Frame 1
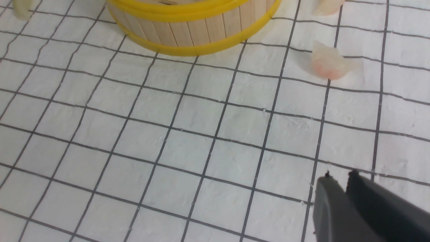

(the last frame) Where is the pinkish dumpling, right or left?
right
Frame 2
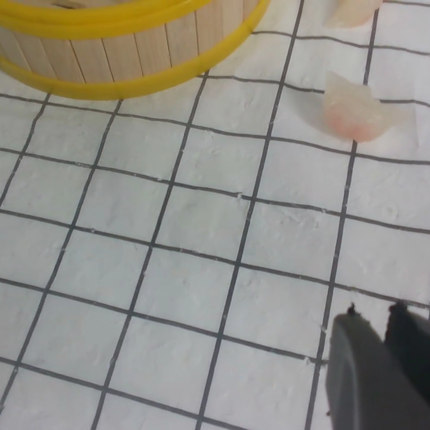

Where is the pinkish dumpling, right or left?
right
